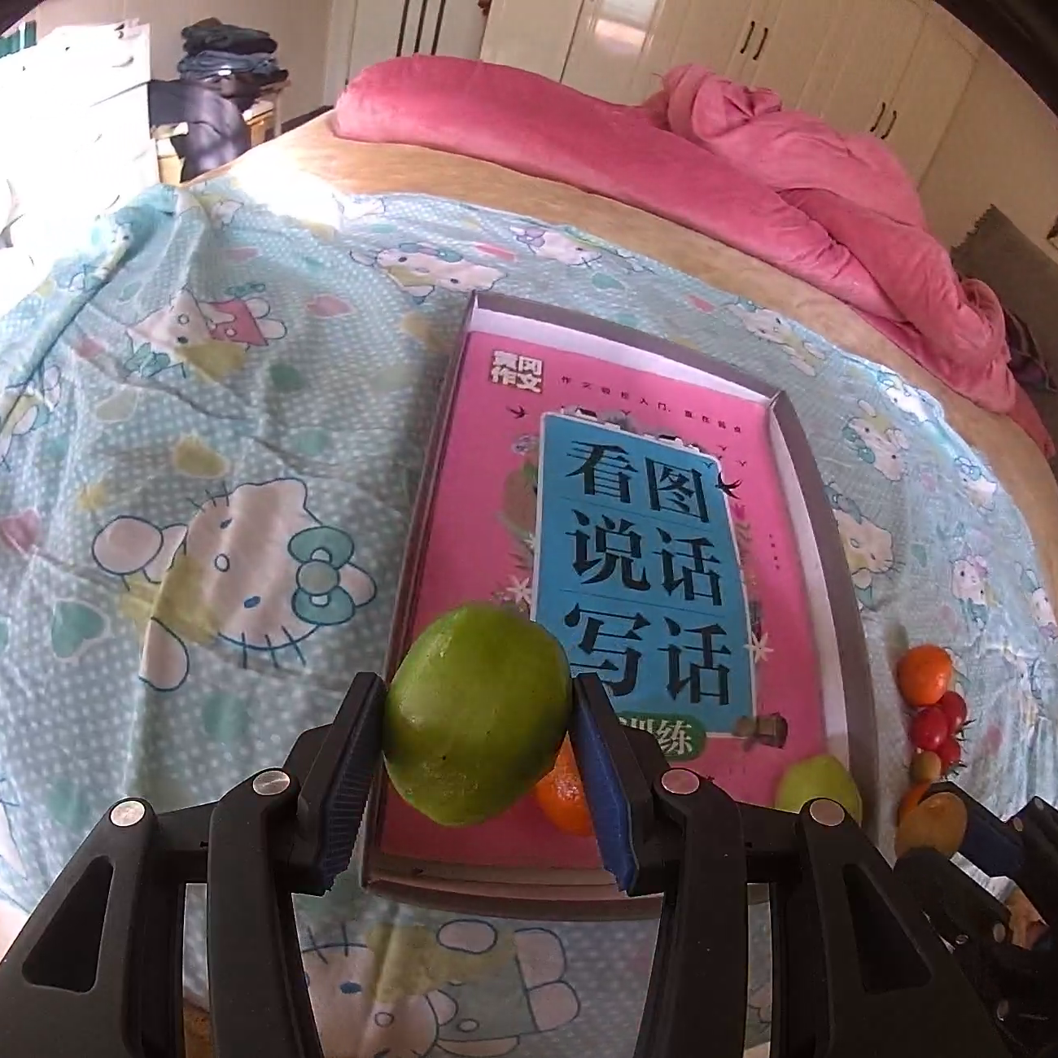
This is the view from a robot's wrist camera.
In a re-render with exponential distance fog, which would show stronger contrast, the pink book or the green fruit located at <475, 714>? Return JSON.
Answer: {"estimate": "the green fruit"}
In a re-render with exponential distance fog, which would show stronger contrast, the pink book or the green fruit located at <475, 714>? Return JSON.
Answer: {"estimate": "the green fruit"}
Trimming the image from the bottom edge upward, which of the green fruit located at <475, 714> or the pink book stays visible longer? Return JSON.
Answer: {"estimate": "the pink book"}
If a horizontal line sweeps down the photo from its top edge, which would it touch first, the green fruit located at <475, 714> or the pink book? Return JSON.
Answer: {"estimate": "the pink book"}
